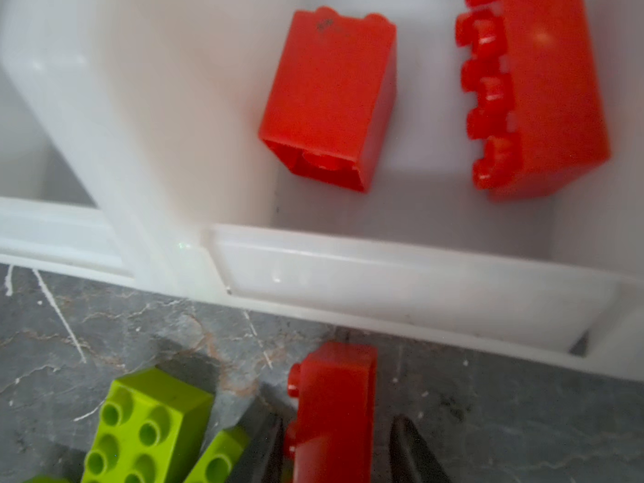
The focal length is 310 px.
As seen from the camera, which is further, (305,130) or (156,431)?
(156,431)

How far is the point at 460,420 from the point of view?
0.333ft

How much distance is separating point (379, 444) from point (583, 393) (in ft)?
0.23

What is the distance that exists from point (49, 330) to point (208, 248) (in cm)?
12.6

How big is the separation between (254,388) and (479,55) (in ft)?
0.43

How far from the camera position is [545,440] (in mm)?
94

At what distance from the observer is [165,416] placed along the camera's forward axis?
0.11 meters

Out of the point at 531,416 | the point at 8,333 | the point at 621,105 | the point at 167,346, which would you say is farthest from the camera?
the point at 8,333

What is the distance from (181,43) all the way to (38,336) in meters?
0.15

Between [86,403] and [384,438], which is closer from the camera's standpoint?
[384,438]

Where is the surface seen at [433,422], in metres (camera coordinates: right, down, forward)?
(0.039, 0.059, 0.103)

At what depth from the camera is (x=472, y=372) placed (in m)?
0.10

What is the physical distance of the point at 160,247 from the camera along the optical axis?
0.269 feet

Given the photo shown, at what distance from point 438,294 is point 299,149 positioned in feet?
0.17

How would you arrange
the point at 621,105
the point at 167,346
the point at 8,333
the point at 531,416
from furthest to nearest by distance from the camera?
the point at 8,333
the point at 167,346
the point at 531,416
the point at 621,105

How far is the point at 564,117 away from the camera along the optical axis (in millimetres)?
73

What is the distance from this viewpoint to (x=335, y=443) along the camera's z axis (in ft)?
0.27

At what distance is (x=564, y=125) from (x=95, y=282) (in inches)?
7.26

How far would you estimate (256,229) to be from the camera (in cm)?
7.8

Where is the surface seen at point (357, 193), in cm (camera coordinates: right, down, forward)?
(1.3, -1.6, 11.5)

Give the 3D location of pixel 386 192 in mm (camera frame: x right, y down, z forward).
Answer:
(24, -17, 113)

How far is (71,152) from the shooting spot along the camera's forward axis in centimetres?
6.8

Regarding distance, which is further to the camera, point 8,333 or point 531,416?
point 8,333
